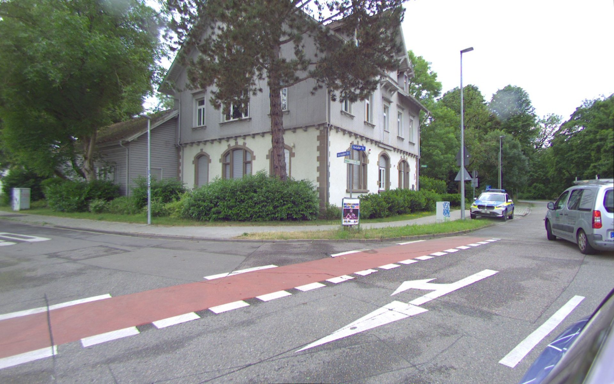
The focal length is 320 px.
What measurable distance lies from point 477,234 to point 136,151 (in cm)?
2069

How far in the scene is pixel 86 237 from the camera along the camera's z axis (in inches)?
426

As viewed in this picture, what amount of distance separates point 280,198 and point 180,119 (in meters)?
13.6

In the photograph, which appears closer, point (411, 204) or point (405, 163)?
point (411, 204)

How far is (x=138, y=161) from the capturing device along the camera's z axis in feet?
70.9

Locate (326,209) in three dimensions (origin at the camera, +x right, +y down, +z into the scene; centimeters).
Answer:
(113, 95, 1519)

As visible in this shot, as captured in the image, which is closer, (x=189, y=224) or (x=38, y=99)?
(x=189, y=224)

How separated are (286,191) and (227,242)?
4.52 m

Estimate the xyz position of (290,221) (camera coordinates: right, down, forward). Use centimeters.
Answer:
(-54, 138, 1366)

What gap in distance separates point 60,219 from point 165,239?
10124 millimetres

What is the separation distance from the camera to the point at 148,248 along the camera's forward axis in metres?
8.78

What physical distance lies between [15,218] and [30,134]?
250 inches

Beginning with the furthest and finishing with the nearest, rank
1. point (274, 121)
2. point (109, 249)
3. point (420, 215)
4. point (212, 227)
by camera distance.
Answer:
point (420, 215), point (274, 121), point (212, 227), point (109, 249)

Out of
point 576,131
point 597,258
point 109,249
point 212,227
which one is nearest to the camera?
point 597,258

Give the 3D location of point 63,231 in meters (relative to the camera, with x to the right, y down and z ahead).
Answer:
(-9.37, 1.62, 12.45)

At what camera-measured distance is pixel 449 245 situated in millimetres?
8813

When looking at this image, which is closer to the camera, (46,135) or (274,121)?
(274,121)

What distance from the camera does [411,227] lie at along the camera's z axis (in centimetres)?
1220

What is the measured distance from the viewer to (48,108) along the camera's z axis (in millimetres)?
17059

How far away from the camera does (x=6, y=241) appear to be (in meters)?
10.1

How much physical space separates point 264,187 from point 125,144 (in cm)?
1291

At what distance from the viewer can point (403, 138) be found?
25.7 m

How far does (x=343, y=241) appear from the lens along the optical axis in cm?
999
